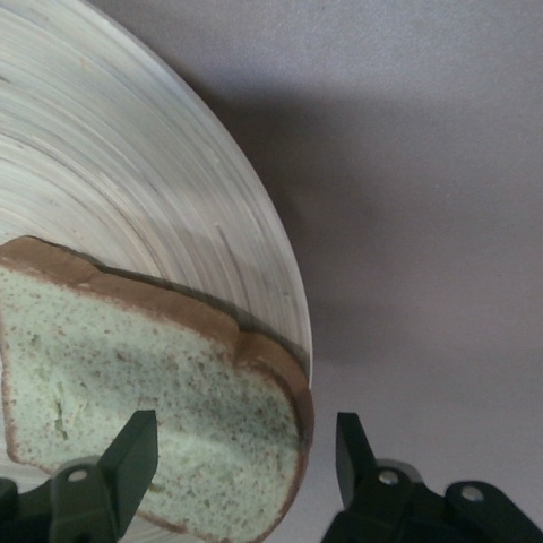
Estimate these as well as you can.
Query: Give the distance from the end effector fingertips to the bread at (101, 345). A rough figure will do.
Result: About 7 cm
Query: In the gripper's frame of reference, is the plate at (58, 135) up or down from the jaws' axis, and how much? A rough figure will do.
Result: Up 11 cm
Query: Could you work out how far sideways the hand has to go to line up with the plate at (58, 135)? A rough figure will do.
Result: Left 7 cm
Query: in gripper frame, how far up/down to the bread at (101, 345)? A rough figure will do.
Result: Up 3 cm
